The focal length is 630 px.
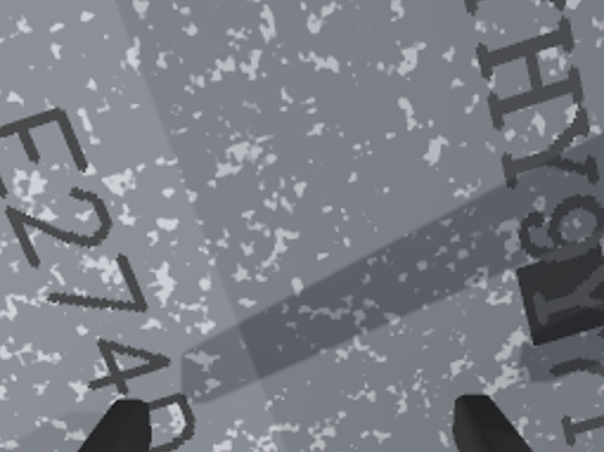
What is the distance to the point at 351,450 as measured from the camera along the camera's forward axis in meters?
0.123

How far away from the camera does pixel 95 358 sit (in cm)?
11.5

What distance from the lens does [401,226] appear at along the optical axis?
11.0cm

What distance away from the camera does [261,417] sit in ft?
0.392

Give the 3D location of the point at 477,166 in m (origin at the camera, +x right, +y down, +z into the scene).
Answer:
(0.030, -0.010, 0.108)

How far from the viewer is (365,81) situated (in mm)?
103

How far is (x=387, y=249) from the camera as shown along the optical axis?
0.111m

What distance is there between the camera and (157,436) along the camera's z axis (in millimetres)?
120

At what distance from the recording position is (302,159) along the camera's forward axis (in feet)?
0.349

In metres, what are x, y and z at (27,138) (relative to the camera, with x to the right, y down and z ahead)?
(-0.045, -0.014, 0.103)

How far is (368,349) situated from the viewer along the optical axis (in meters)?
0.117
